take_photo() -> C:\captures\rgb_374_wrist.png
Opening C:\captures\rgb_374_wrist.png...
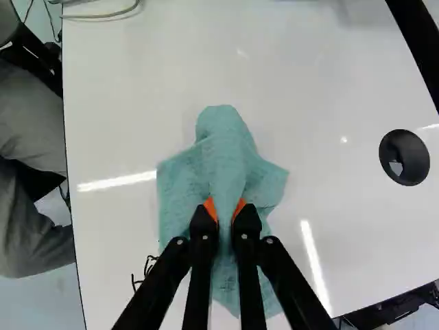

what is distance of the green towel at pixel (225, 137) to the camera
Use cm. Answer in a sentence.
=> From the lens, the green towel at pixel (225, 137) is about 15.7 cm away.
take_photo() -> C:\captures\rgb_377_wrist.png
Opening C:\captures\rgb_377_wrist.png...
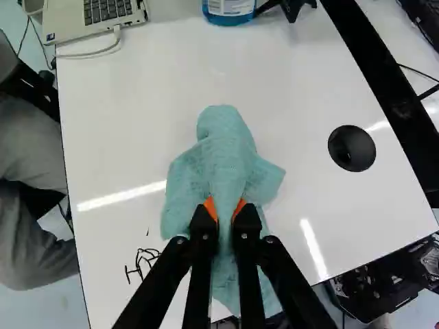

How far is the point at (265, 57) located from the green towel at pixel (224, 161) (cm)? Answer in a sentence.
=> As the crow flies, the point at (265, 57) to the green towel at pixel (224, 161) is 29.7 cm.
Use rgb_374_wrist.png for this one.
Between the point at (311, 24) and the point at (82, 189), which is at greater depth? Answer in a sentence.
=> For the point at (311, 24) versus the point at (82, 189), the deeper object is the point at (311, 24).
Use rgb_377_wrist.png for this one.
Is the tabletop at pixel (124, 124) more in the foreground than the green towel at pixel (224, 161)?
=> No.
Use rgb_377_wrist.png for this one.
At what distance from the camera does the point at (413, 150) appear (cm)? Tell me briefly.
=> The point at (413, 150) is at a depth of 31.2 cm.
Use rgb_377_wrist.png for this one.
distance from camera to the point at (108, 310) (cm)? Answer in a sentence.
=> The point at (108, 310) appears at a camera distance of 23.4 cm.
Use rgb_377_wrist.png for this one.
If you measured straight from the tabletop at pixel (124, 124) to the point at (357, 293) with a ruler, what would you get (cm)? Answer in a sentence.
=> The estimated distance from the point at (357, 293) to the tabletop at pixel (124, 124) is 118.1 cm.
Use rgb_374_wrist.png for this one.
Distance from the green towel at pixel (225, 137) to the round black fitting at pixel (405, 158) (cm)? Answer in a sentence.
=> Between the round black fitting at pixel (405, 158) and the green towel at pixel (225, 137), the distance is 29.0 cm.
